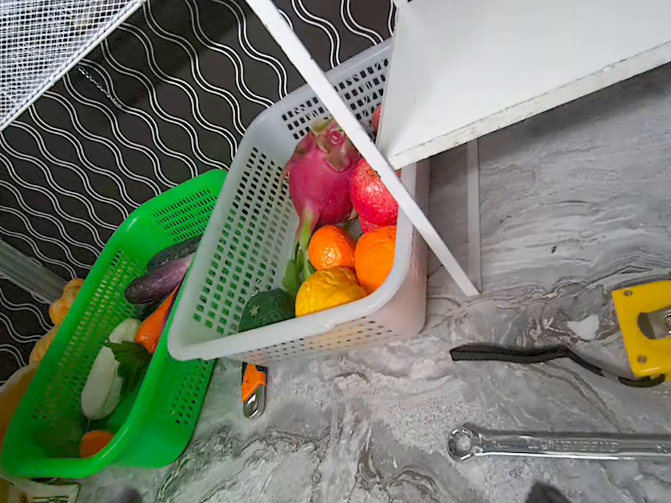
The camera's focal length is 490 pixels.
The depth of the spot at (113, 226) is 0.836 metres.
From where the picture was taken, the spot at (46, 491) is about 0.606 metres away.
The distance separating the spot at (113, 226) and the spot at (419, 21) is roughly 0.638 metres.
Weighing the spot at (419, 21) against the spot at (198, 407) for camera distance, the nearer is the spot at (419, 21).
